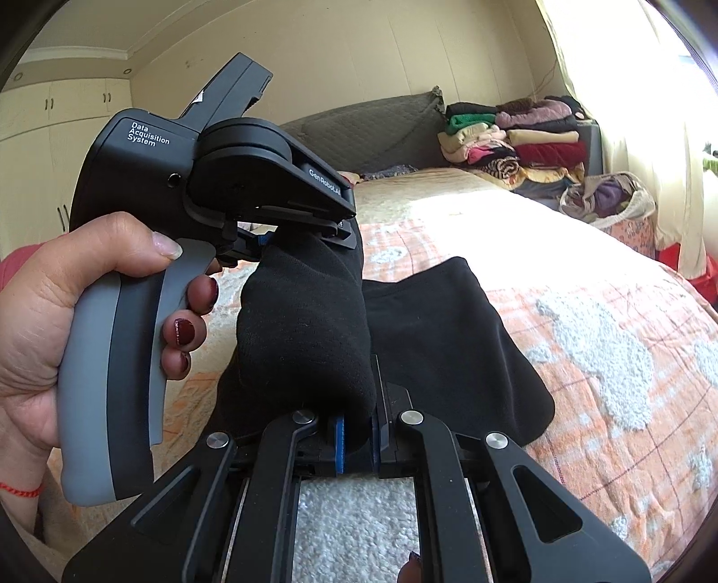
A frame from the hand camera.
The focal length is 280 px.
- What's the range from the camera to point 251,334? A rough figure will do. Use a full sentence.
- The distance between the camera and point 251,334 comes out to 4 inches.
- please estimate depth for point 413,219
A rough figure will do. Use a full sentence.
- The depth of point 413,219 is 25 inches.
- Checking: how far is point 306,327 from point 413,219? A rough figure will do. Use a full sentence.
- Point 413,219 lies at a distance from point 306,327 of about 23 inches.
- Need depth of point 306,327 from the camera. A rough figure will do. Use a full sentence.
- The camera sees point 306,327 at a depth of 4 inches.
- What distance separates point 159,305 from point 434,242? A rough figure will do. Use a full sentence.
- The distance separating point 159,305 and point 434,242 is roughly 17 inches.
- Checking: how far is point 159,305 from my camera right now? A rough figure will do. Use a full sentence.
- Point 159,305 appears at a camera distance of 3 inches.
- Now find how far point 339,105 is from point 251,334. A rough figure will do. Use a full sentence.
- Between point 251,334 and point 339,105, the distance is 91 inches.
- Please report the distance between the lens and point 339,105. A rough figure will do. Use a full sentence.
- The z-distance from the camera to point 339,105 is 72 inches.
